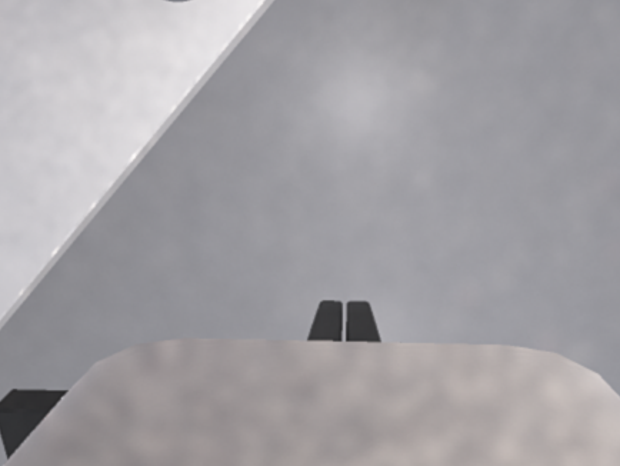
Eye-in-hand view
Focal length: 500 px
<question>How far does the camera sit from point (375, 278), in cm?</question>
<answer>Approximately 115.9 centimetres.</answer>
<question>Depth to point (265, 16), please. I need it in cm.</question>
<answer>Close to 102.0 centimetres.</answer>
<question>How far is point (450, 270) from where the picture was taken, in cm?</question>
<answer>Depth: 114.2 centimetres.</answer>
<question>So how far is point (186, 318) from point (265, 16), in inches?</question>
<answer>Estimated: 27.6 inches.</answer>
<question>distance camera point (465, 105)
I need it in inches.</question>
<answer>40.9 inches.</answer>
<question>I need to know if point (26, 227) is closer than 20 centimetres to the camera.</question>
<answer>No</answer>
